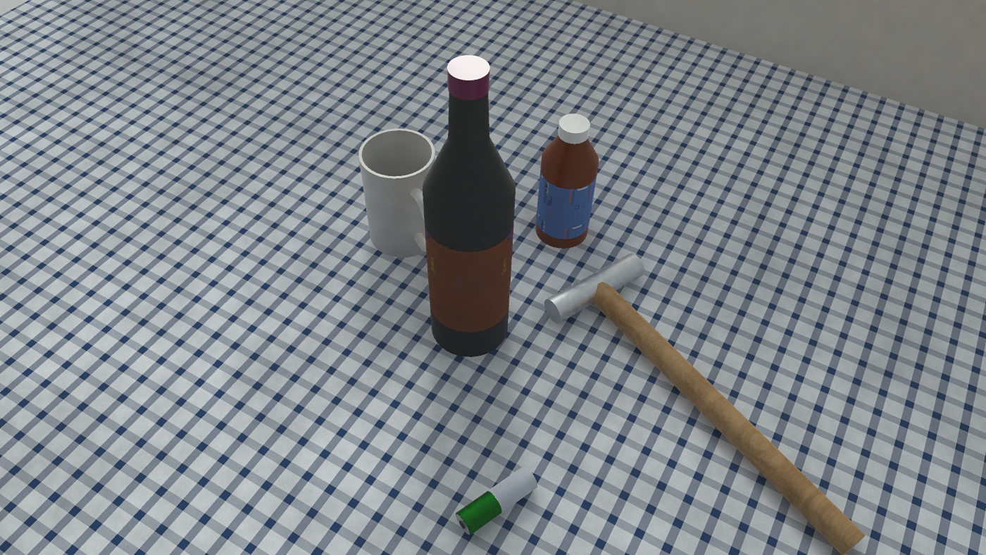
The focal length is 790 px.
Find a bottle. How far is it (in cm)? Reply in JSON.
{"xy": [469, 221], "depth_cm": 61.7}
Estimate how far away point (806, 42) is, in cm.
104.5
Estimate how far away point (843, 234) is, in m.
0.88
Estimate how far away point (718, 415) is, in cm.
69.7
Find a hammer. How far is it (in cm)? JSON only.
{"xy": [703, 395], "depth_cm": 70.7}
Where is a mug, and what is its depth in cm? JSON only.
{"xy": [396, 194], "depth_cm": 76.9}
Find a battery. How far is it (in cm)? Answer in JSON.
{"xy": [496, 500], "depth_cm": 64.2}
